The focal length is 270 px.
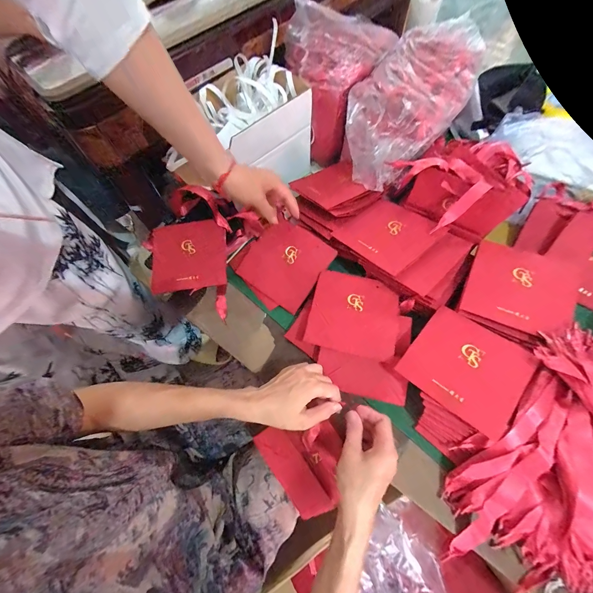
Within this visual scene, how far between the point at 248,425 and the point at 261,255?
12.70 inches

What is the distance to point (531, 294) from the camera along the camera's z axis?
0.42 metres

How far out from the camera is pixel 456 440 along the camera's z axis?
0.37 m

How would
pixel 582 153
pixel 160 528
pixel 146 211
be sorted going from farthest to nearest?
pixel 146 211 > pixel 582 153 > pixel 160 528

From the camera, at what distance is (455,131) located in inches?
26.24

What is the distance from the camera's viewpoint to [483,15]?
1.72 metres

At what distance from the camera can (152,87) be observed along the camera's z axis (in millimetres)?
351

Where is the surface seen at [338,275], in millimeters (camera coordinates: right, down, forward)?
(72, -35, 481)

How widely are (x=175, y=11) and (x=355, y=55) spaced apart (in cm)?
30.8

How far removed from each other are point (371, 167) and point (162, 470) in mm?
533

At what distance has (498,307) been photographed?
414 mm

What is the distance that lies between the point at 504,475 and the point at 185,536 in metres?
0.40

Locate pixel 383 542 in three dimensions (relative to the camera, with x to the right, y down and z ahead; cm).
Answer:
(16.5, 47.5, 52.1)

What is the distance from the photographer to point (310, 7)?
44.2cm

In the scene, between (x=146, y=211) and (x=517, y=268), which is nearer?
(x=517, y=268)

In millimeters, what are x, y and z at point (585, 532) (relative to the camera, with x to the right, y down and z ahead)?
(314, 260, 306)

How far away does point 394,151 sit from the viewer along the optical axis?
0.48m

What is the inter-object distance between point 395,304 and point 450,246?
0.420 ft

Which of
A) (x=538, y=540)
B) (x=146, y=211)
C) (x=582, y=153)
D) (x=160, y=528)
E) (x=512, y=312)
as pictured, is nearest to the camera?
(x=160, y=528)

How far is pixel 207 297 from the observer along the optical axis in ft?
1.65

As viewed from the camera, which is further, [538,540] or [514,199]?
[514,199]

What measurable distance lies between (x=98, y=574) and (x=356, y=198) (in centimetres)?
56.2

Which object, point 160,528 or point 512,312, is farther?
point 512,312
